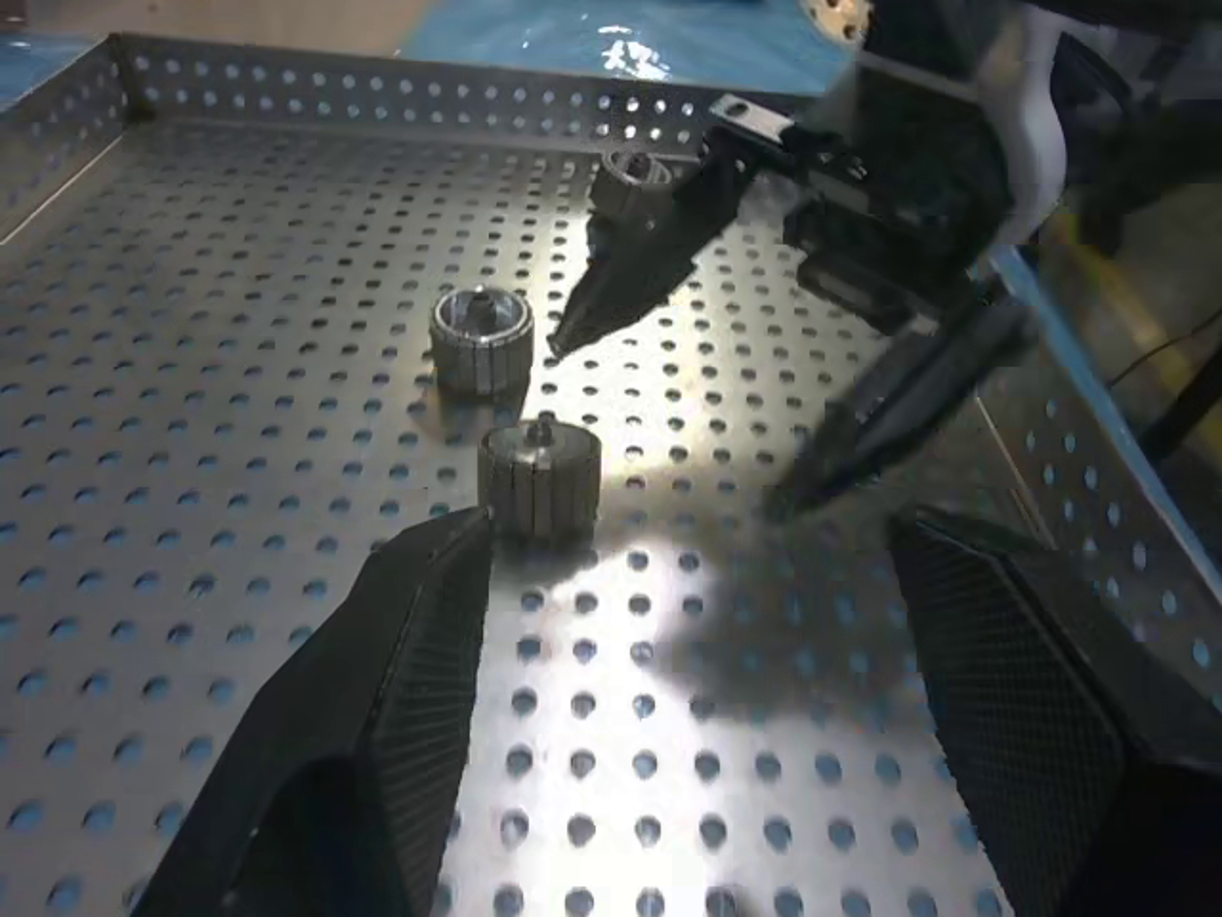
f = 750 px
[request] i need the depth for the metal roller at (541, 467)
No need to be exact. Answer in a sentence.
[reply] Relative to the camera, the metal roller at (541, 467) sits at a depth of 8 inches.
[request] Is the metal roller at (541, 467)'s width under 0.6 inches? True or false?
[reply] False.
